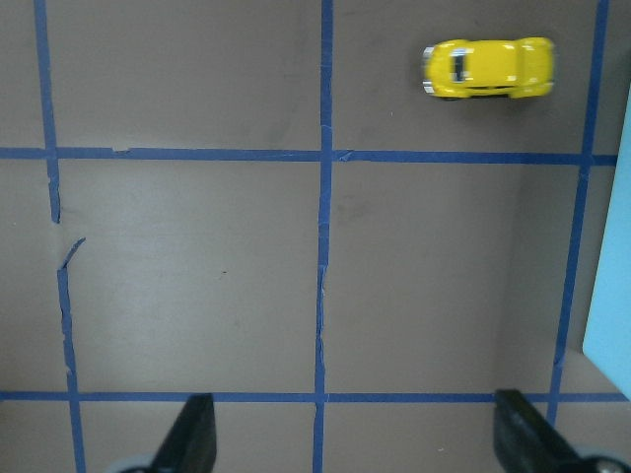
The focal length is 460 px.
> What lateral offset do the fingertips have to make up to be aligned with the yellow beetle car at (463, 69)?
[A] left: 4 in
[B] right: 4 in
[B] right: 4 in
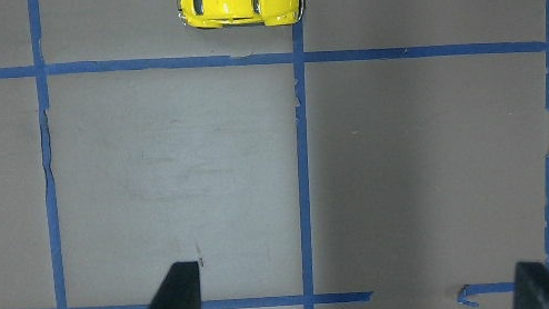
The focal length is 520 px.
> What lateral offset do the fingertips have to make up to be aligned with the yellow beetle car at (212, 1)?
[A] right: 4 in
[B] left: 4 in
[B] left: 4 in
